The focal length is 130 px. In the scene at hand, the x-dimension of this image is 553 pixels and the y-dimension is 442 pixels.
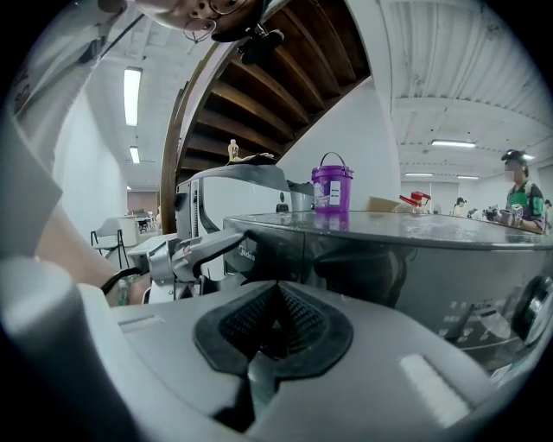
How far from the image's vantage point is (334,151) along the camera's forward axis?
4.467 ft

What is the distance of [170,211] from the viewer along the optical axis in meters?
1.132

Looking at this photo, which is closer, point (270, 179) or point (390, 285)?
point (390, 285)

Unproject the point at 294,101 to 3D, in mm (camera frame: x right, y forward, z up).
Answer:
(164, 1132, 1254)

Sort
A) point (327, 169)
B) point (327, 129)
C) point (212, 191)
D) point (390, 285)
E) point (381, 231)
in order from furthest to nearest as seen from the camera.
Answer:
point (327, 129)
point (212, 191)
point (327, 169)
point (381, 231)
point (390, 285)

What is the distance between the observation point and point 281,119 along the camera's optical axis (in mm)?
1334

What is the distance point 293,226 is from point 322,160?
155.2 cm

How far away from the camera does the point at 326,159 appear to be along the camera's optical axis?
56.37 inches

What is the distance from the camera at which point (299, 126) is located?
149.7cm

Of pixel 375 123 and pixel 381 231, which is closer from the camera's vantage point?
pixel 381 231

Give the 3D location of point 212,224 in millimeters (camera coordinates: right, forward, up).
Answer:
(-283, 524, -29)

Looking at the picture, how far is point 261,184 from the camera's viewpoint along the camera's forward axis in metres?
0.535

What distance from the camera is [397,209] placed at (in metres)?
0.568

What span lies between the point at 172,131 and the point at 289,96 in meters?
1.298

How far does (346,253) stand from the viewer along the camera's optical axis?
100 mm

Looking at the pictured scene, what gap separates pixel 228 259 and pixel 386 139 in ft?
5.740

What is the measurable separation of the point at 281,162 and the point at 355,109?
1.184 metres
